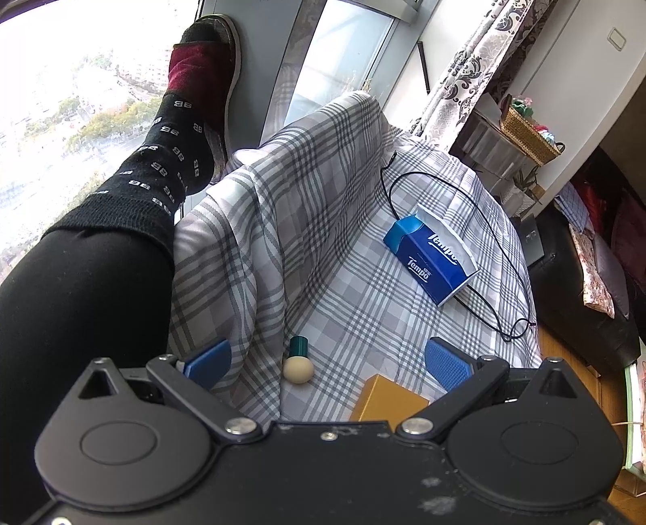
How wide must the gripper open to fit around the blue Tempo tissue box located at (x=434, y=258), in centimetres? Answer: 10.6cm.
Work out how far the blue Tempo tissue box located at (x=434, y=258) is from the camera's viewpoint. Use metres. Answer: 0.477m.
